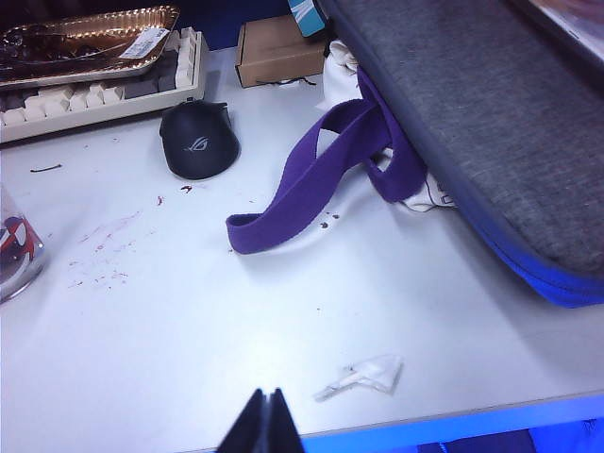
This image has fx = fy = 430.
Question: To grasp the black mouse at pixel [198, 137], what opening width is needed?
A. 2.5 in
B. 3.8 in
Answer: A

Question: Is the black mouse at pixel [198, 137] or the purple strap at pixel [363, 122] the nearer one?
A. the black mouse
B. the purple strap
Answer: B

